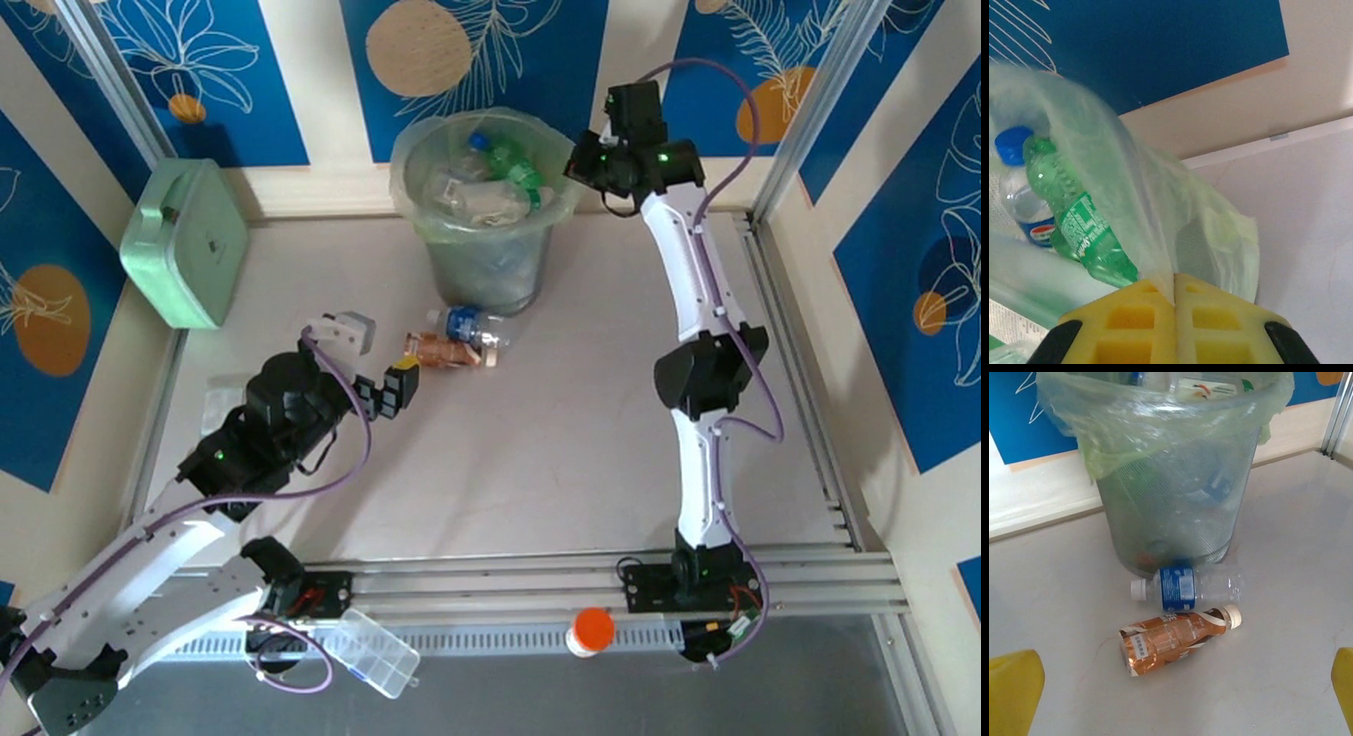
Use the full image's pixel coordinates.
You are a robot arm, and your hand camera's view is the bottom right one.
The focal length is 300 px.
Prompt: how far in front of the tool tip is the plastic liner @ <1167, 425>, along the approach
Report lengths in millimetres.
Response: That'd be 254 millimetres.

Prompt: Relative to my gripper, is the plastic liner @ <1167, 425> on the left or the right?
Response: Going by the photo, left.

